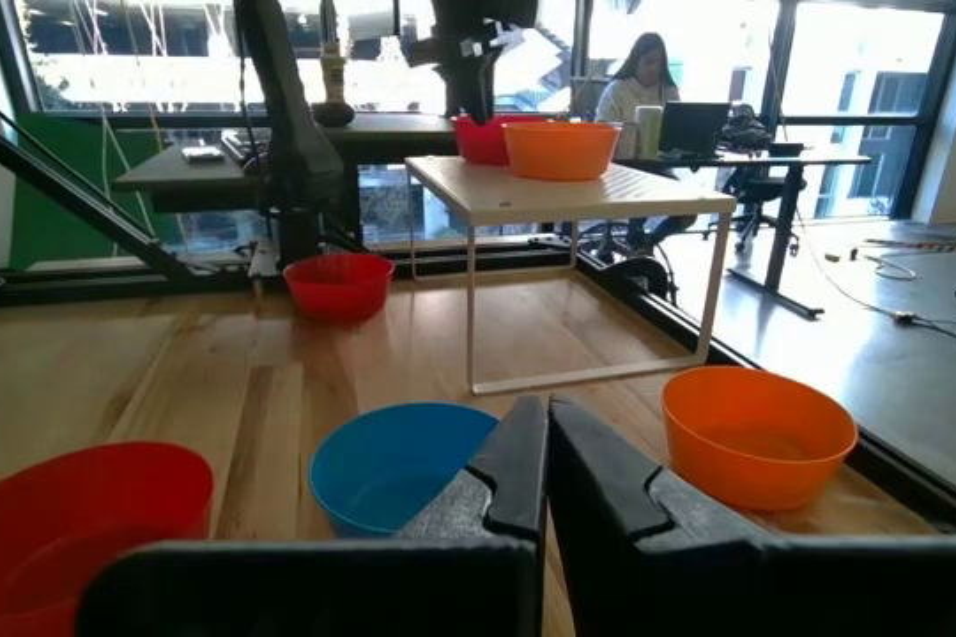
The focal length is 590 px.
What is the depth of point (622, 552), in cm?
6.4
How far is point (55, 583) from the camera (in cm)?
29.6
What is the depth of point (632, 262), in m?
0.727
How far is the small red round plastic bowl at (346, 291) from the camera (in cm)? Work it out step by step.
Real size: about 10.1 cm
Opposite edges: (289, 288), (388, 288)
Size in pixels = 388 - 289 = 99 px
Depth = focal length * real size / size in pixels = 590 * 10.1 / 99 = 60.2 cm
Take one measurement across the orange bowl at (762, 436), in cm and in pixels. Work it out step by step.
Real size: about 10.8 cm
Opposite edges: (664, 410), (838, 468)
Size in pixels = sqrt((838 - 664)^2 + (468 - 410)^2) = 183 px
